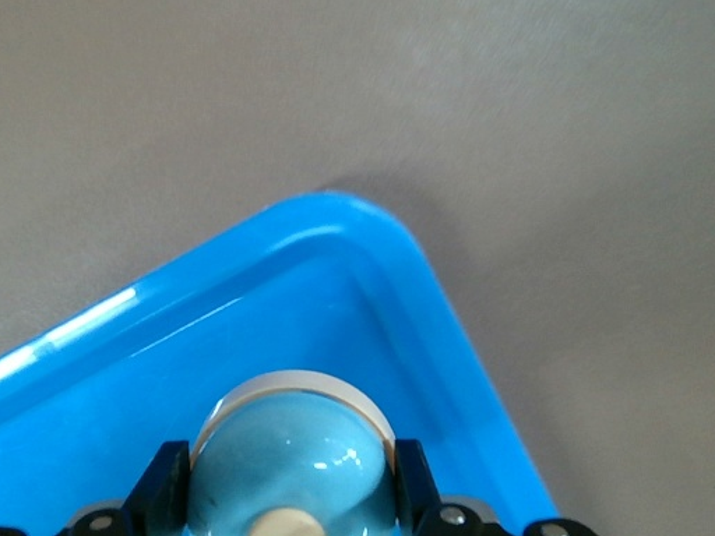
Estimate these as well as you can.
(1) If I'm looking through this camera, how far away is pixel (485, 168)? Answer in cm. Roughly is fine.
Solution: Roughly 21 centimetres from the viewpoint.
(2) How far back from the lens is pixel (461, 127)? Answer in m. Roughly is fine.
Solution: The camera is 0.21 metres from pixel (461, 127).
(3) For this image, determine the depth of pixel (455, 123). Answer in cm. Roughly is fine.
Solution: Maybe 21 centimetres.
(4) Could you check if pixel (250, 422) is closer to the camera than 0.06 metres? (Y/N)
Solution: N
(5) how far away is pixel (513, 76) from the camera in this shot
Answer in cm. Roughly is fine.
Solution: Somewhere near 20 centimetres.
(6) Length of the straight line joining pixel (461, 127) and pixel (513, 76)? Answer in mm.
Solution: About 26 millimetres.
